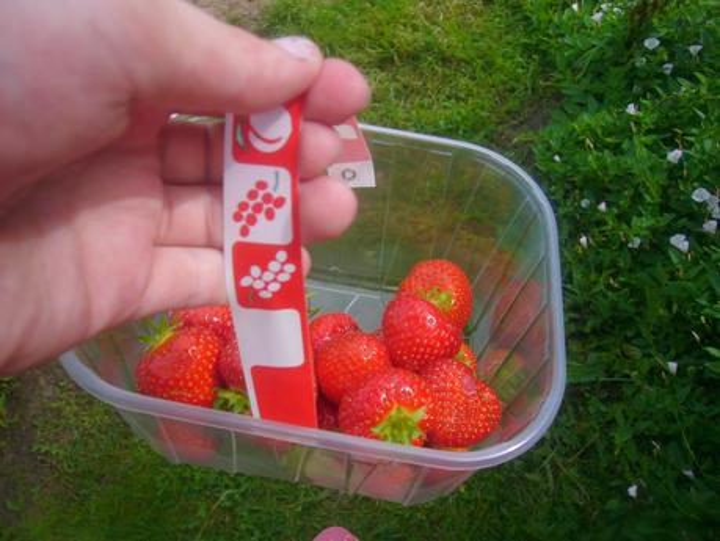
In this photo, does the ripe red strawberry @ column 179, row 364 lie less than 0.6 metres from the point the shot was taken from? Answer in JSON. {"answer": true}
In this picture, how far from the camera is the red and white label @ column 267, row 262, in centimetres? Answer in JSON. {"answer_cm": 37.1}
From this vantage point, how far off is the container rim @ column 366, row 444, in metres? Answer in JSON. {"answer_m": 0.397}
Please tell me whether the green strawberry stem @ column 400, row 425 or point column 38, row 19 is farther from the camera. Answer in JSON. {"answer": "green strawberry stem @ column 400, row 425"}
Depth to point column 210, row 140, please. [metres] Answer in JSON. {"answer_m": 0.391}
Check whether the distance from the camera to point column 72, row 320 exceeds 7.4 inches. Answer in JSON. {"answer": true}
